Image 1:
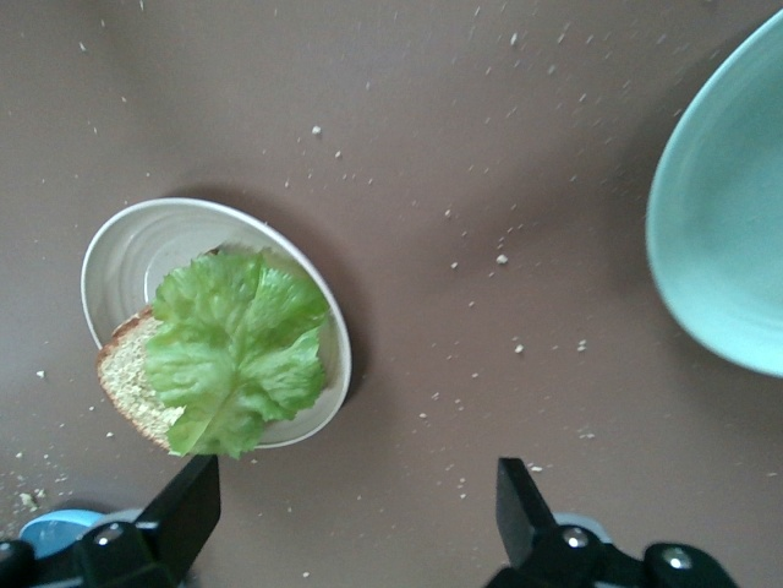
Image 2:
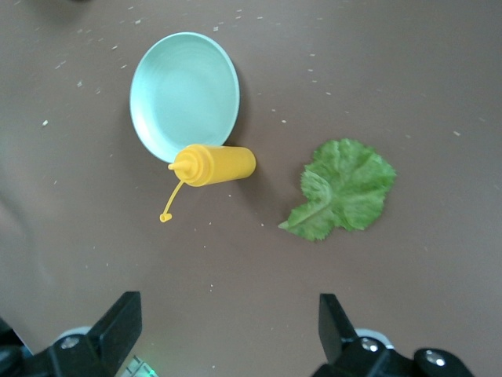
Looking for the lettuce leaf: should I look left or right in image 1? left
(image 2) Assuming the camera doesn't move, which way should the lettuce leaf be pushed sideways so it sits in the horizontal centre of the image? left
